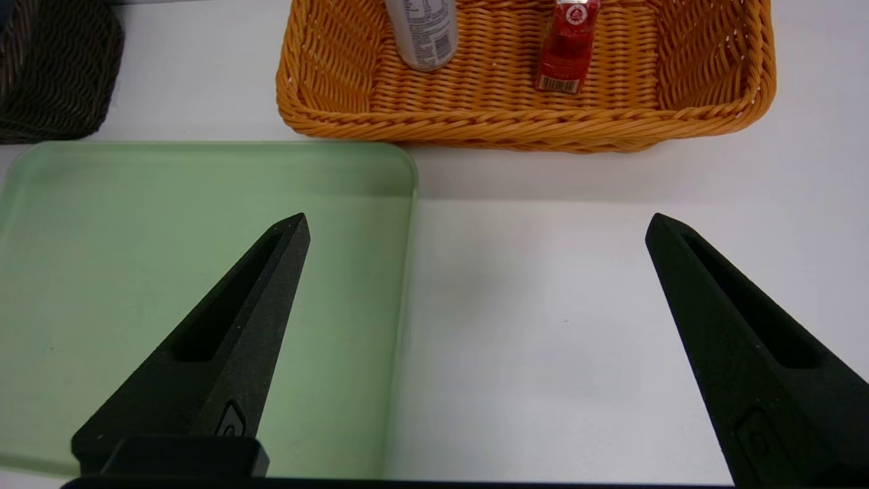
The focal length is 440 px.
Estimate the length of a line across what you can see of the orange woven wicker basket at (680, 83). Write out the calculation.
Real size ~ 29.2 cm
Opposite edges: (277, 76), (774, 76)
Apparent size = 774 - 277 = 497 px
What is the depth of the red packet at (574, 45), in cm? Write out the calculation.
Real size ~ 3.1 cm
Opposite edges: (544, 40), (592, 49)
Apparent size = sqrt((592 - 544)**2 + (49 - 40)**2) = 49 px
Depth = focal length * real size / apparent size = 440 * 3.1 / 49 = 27.8 cm
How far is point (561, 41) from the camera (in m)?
0.279
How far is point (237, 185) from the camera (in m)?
0.370
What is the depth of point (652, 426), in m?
0.275
